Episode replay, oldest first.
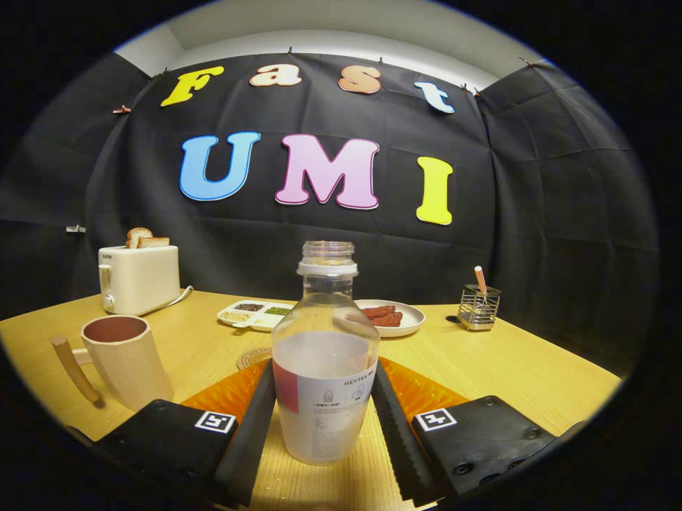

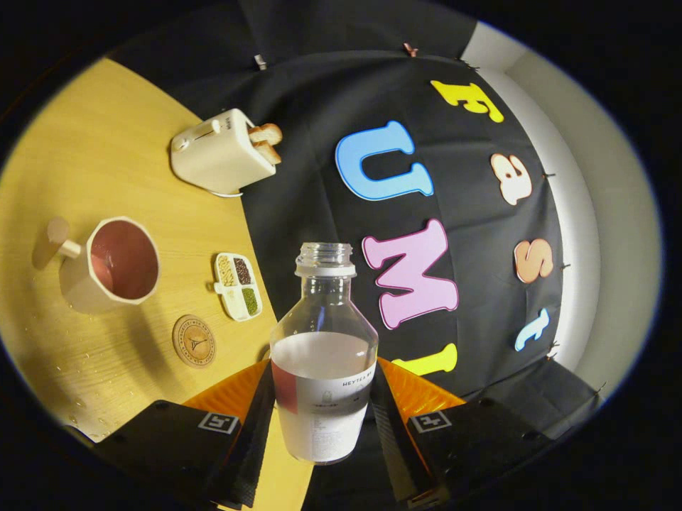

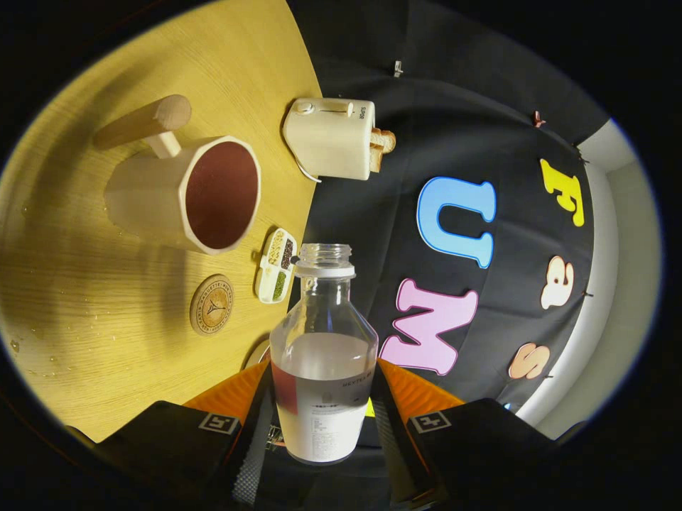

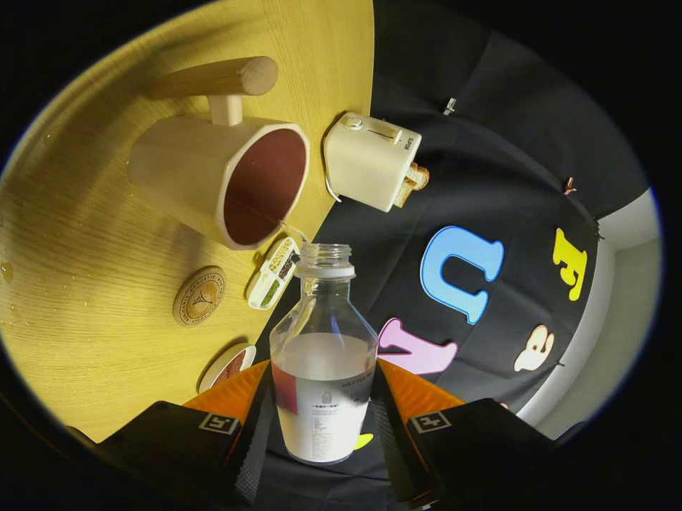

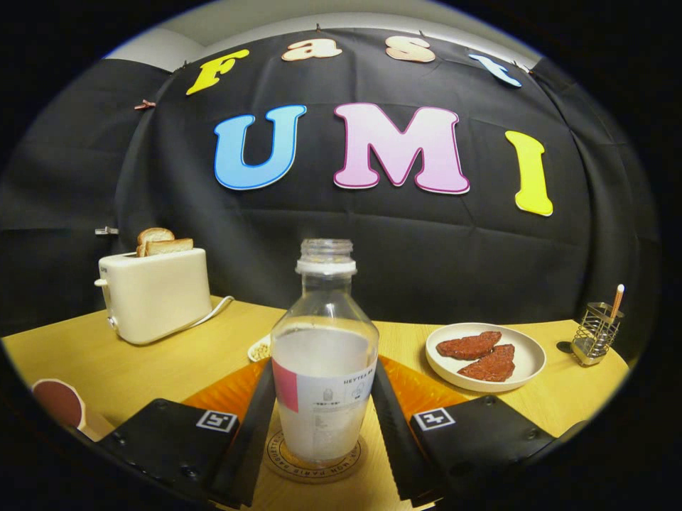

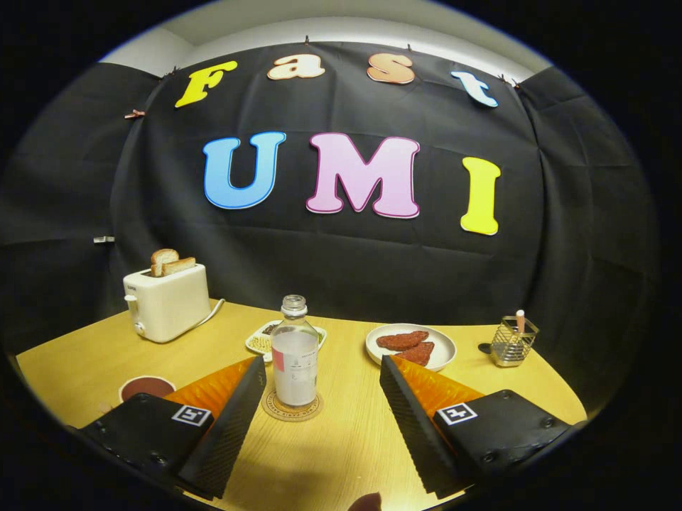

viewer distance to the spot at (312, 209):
0.676 m
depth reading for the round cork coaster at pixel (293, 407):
0.227 m
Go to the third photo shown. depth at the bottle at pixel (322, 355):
0.096 m
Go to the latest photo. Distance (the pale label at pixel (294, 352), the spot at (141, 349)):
0.395 m
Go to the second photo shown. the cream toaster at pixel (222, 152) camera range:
0.319 m
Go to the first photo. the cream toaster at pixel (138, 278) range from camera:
0.327 m
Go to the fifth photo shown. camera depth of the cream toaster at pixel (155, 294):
0.278 m
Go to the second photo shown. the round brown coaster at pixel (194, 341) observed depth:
0.236 m
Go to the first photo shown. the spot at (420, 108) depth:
0.776 m
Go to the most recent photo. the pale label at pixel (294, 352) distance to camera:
0.214 m
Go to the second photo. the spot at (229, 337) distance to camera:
0.320 m
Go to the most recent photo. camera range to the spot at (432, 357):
0.378 m
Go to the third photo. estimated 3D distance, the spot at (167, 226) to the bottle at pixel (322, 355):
0.098 m
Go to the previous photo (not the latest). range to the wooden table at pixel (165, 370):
0.199 m
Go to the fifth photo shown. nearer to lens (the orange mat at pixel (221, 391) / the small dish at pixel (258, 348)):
The orange mat
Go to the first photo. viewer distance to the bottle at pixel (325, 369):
0.095 m
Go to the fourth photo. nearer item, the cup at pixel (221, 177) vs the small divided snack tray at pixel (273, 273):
The cup
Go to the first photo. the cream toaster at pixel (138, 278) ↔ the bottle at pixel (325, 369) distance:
0.451 m
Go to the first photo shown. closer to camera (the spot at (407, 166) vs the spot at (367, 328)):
The spot at (367, 328)
